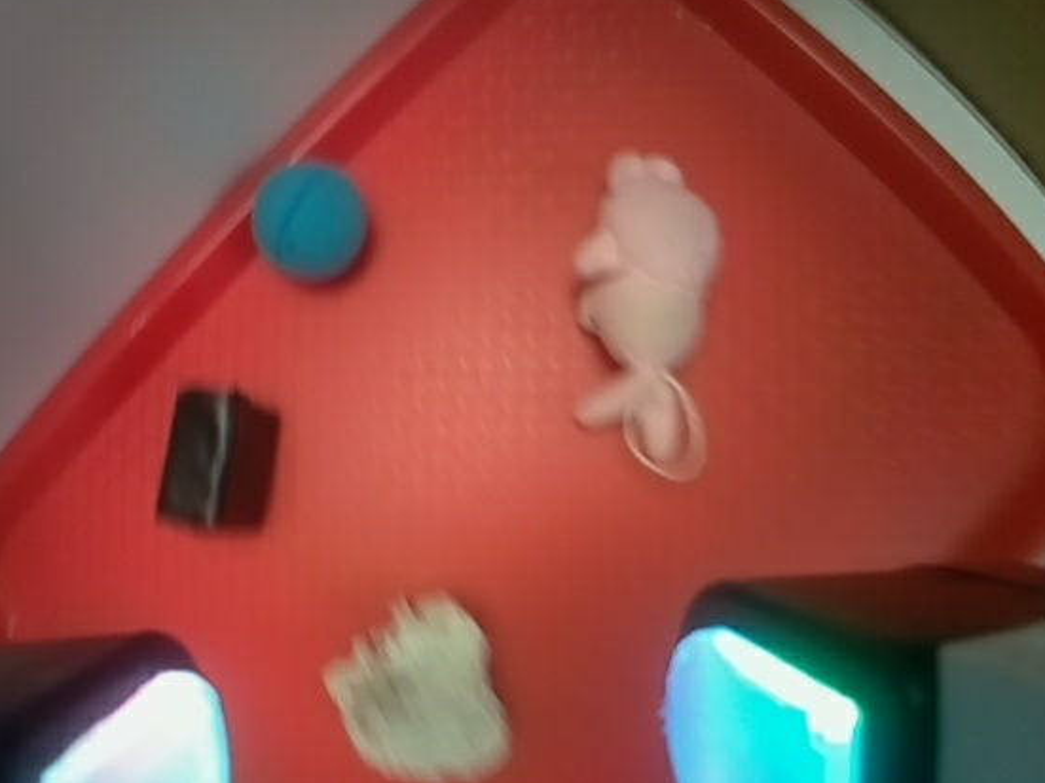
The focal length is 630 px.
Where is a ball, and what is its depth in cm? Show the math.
Pixel: (311, 215)
Endpoints: (310, 163), (310, 281)
Span in the image = 281 - 163 = 118 px
Real span ≈ 3.9 cm
Distance from the camera = focal length * real span / span in the image = 630 * 3.9 / 118 = 20.8 cm
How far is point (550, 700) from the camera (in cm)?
23.1
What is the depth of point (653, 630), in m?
0.227
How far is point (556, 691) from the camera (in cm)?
23.0
